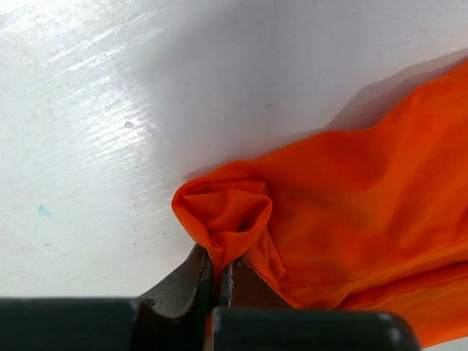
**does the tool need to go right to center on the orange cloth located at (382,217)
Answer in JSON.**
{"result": true}

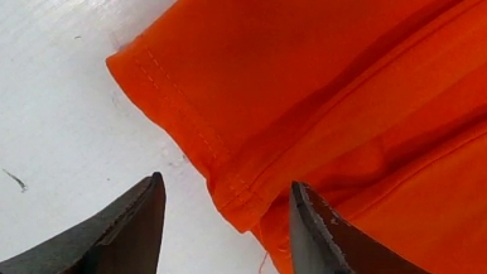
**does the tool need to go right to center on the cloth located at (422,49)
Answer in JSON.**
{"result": true}

